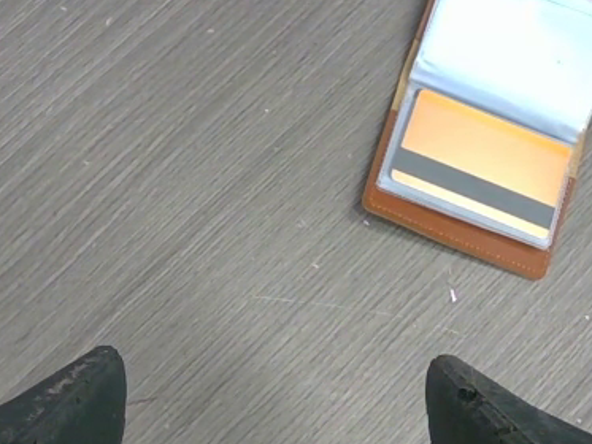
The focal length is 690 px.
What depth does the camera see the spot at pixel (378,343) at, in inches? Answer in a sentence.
The spot at pixel (378,343) lies at roughly 13.5 inches from the camera.
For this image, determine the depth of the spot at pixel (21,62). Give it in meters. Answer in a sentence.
The spot at pixel (21,62) sits 0.359 meters from the camera.
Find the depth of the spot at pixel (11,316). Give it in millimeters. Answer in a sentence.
The z-distance from the camera to the spot at pixel (11,316) is 331 millimeters.
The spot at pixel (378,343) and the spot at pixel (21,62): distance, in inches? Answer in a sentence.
distance from the spot at pixel (378,343) to the spot at pixel (21,62) is roughly 9.2 inches
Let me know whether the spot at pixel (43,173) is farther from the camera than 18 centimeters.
yep
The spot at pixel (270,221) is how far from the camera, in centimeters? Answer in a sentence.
The spot at pixel (270,221) is at a depth of 35.1 centimeters.
